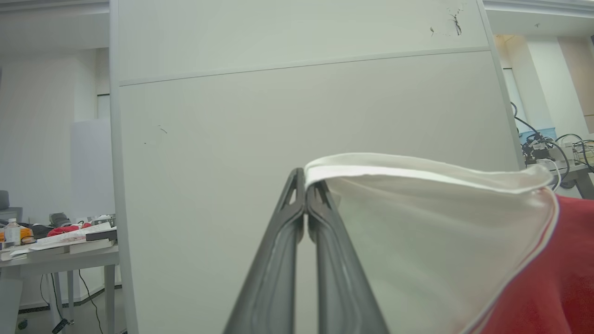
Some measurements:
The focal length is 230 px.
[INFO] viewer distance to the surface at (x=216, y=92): 577 millimetres
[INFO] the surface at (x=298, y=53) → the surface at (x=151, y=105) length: 404 millimetres
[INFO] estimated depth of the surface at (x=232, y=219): 573 millimetres
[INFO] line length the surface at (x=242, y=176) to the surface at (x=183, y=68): 319 millimetres
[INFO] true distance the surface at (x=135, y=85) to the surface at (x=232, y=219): 440 millimetres
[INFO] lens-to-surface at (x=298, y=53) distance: 593 millimetres
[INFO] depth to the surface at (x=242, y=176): 567 millimetres
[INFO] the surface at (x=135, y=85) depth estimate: 593 millimetres
